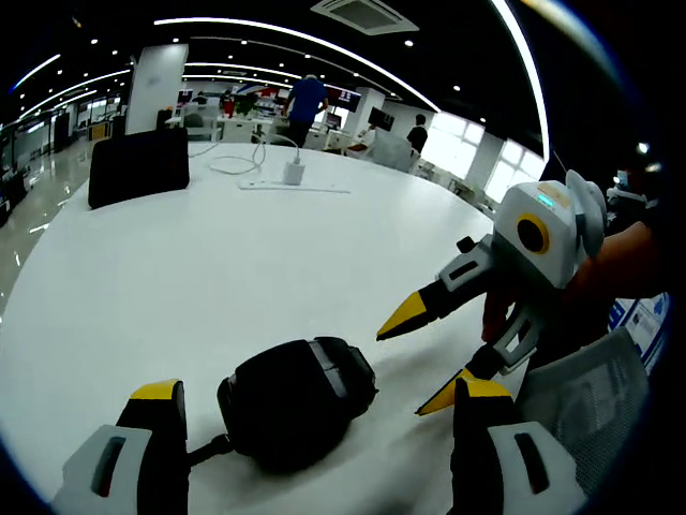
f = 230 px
Input: Depth order question: does the spot at pixel (255, 137) come after the spot at pixel (515, 364) going away from the camera? Format: JSON
Output: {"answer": true}
Input: Is the distance from the camera to the spot at pixel (362, 288) smaller than the distance from the camera to the spot at pixel (354, 193)? Format: JSON
Output: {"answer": true}
Input: How far off is the spot at pixel (256, 334) from whoever took this picture in meters? Format: JSON
Output: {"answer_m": 0.191}
Input: Estimate the camera's range to the spot at pixel (413, 211). Give it in meters. Format: JSON
Output: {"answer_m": 0.653}
Input: Any idea how far the spot at pixel (255, 137) is from the spot at pixel (362, 288) in meters? Format: JSON
Output: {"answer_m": 3.253}
Input: Roughly how far is the spot at pixel (515, 364) from the spot at pixel (413, 211) in the actual scene in meters? Format: JSON
Output: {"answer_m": 0.609}
Input: Would you say the spot at pixel (377, 435) lies more than 0.06 m from where the camera is? Format: JSON
Output: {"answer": true}
